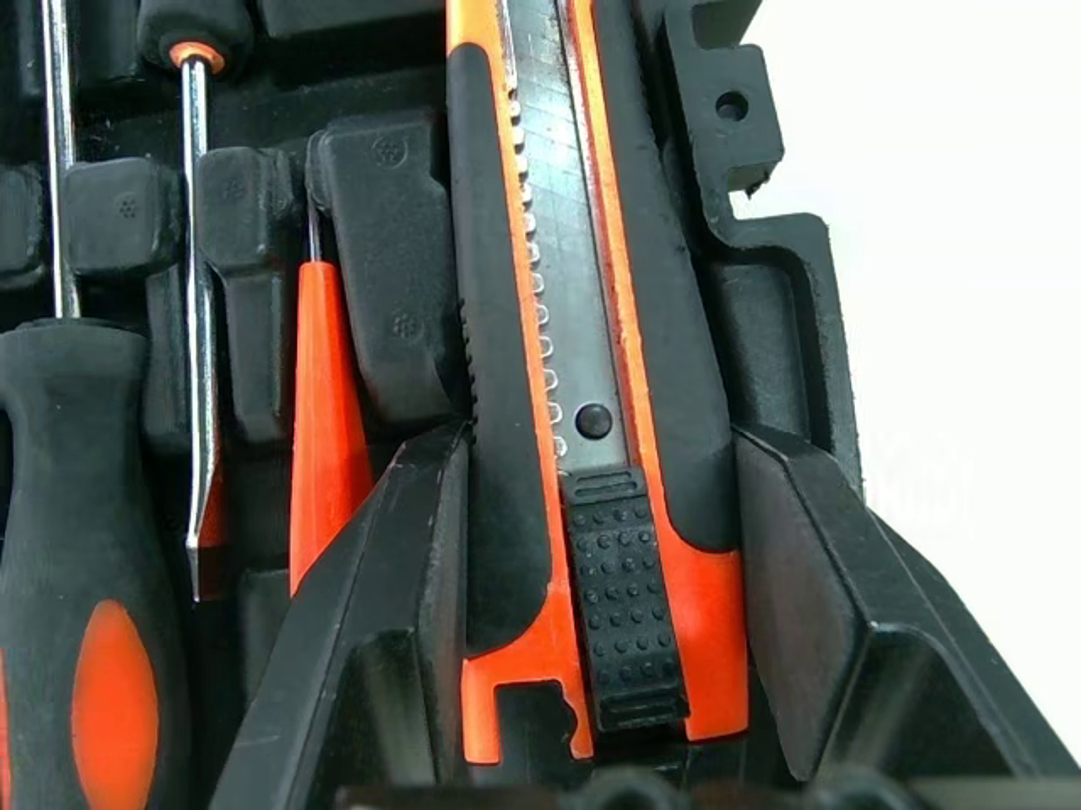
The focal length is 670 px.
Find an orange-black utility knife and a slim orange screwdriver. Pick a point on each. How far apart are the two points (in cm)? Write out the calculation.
Orange-black utility knife: at (605, 594), depth: about 8.9 cm
Slim orange screwdriver: at (331, 464), depth: about 9.7 cm
Gap across the image: about 4.2 cm
Depth gap = 9.7 - 8.9 = 0.8 cm
Distance = sqrt(gap across the image^2 + depth gap^2) = sqrt(4.2^2 + 0.8^2) = 4.3 cm
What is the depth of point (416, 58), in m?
0.12
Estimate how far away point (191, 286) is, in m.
0.11
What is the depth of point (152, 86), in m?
0.12
